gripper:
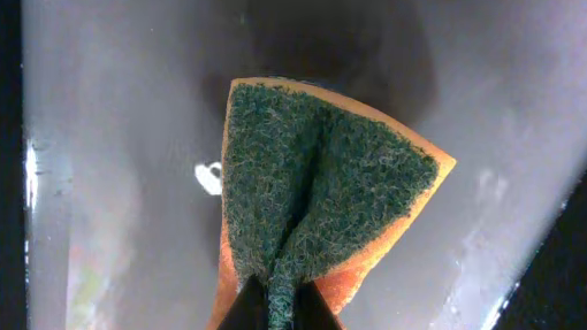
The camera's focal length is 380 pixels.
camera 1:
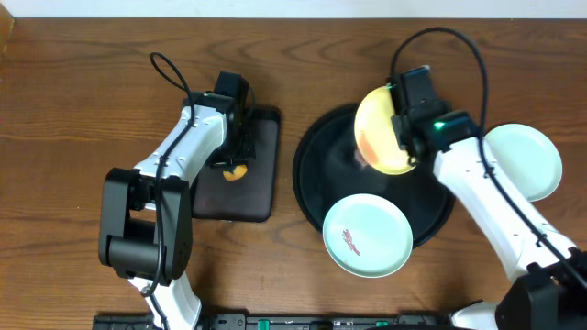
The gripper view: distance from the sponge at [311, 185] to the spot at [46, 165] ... 0.088 m
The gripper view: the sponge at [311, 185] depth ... 0.092 m
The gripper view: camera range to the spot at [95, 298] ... 0.138 m
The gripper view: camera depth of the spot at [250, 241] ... 0.092 m
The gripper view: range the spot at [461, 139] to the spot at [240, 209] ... 0.068 m
